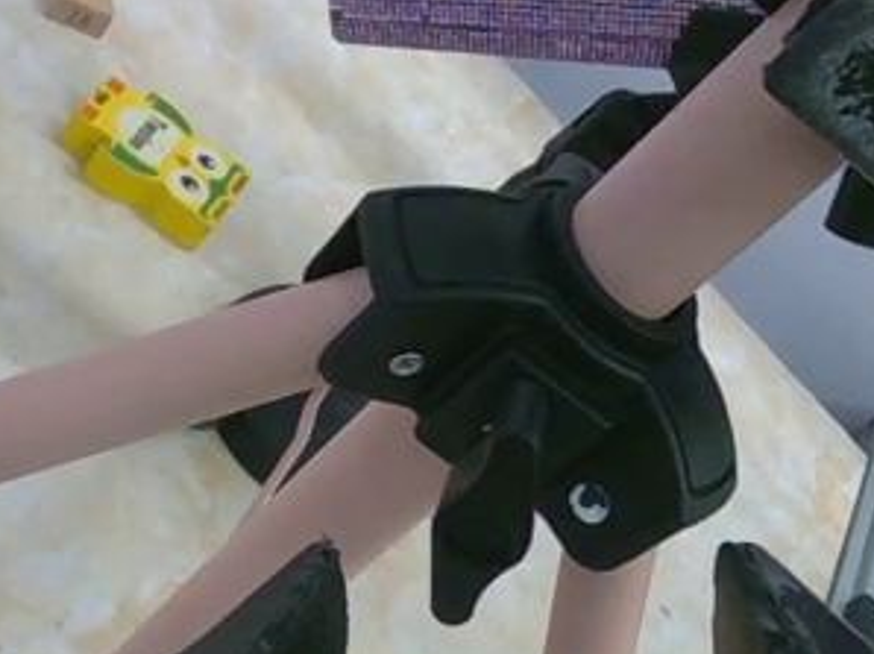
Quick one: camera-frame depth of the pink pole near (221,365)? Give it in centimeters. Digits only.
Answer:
16.1
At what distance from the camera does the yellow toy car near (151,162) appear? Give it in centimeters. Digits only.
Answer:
51.3
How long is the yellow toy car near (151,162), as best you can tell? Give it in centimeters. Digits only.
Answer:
7.0
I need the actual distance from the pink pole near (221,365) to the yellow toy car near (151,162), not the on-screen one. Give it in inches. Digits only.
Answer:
15.0
